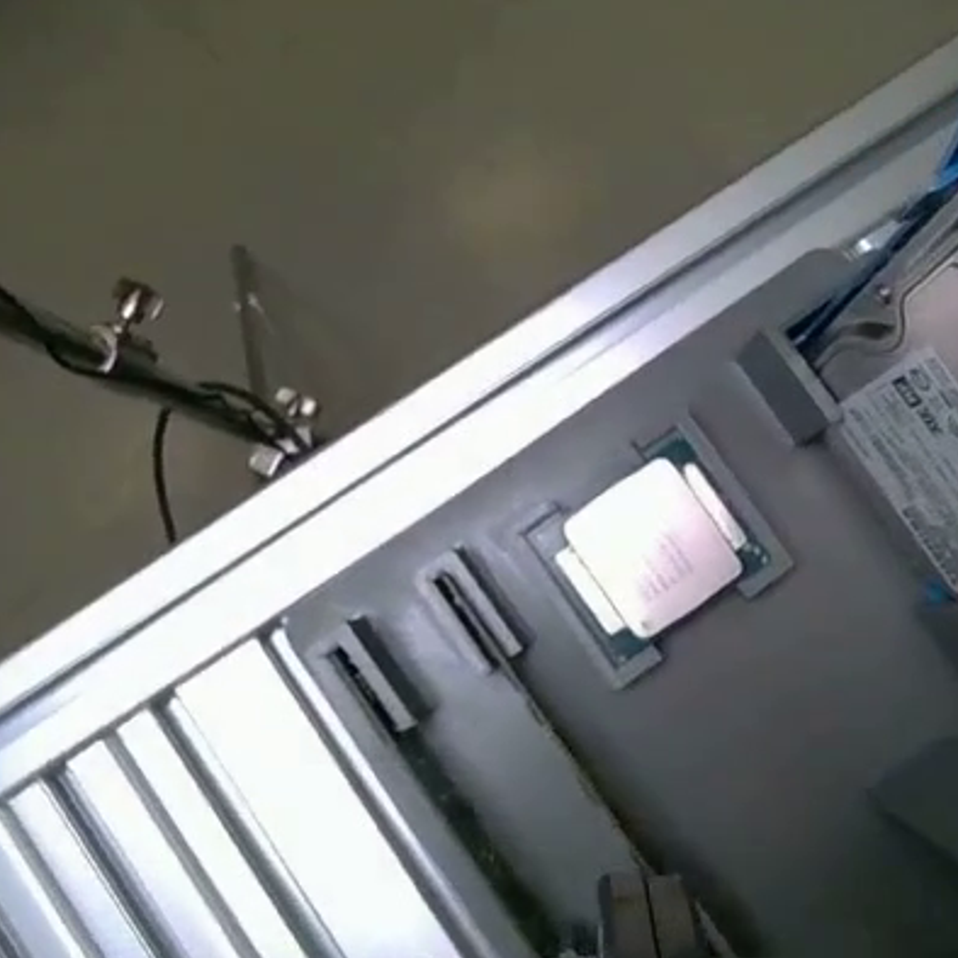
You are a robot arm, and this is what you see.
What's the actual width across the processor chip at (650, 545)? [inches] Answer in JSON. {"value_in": 1.5}
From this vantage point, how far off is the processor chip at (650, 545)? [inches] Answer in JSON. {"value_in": 10.8}
